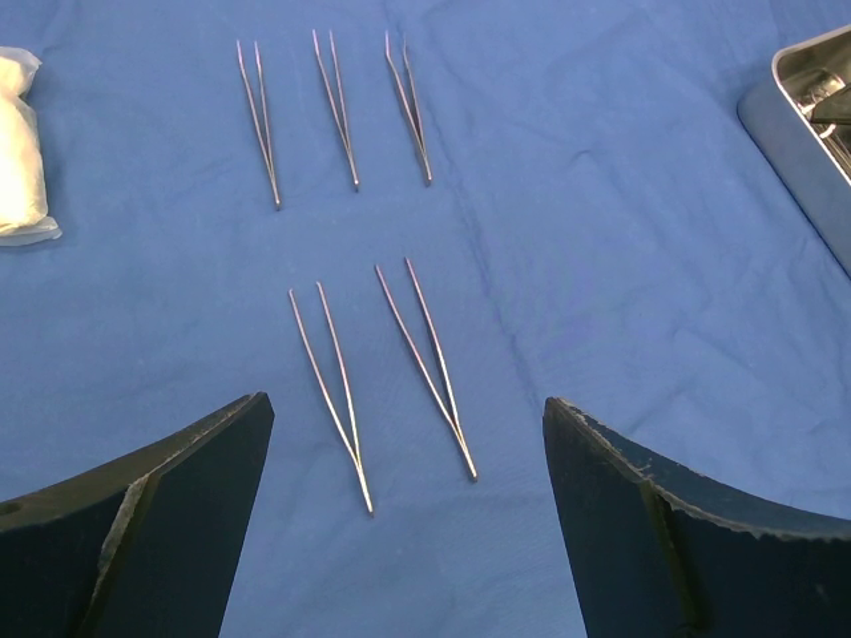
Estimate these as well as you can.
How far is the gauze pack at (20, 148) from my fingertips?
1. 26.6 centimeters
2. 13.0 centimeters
1
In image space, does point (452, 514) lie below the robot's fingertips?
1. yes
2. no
1
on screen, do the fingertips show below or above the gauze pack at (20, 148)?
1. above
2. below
2
